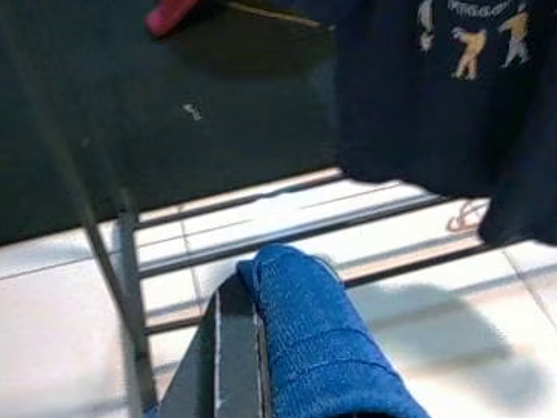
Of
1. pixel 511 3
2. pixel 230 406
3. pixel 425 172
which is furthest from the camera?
pixel 425 172

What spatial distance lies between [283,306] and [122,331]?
1087 millimetres

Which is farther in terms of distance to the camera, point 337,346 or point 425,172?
point 425,172

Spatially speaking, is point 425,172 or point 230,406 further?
point 425,172

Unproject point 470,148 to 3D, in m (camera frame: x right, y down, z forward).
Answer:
(0.230, -0.075, 0.775)

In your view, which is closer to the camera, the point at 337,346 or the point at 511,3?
the point at 337,346

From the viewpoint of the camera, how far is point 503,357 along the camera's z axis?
105.7cm

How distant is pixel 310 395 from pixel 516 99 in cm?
72.1

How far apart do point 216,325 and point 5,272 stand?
1.25m

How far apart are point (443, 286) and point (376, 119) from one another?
1.530ft

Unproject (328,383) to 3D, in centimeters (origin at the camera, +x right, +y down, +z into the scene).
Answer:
(0.5, 2.0, 7.3)

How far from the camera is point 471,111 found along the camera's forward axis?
0.74 m

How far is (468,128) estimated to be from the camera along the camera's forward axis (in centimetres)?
75.6

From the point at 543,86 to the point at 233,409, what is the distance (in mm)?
697

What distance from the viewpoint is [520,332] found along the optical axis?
1.08 m

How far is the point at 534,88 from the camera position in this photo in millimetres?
709

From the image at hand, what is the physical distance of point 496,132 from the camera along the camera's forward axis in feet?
2.51

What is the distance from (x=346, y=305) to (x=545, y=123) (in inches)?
26.92

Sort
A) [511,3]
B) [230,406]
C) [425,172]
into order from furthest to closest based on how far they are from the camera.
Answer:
1. [425,172]
2. [511,3]
3. [230,406]

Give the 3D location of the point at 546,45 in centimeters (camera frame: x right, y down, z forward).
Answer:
(28.2, -17.4, 67.5)

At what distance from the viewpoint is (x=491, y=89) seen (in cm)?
72.0

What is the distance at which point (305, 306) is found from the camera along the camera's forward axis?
87mm

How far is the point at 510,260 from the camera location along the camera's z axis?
1178 millimetres
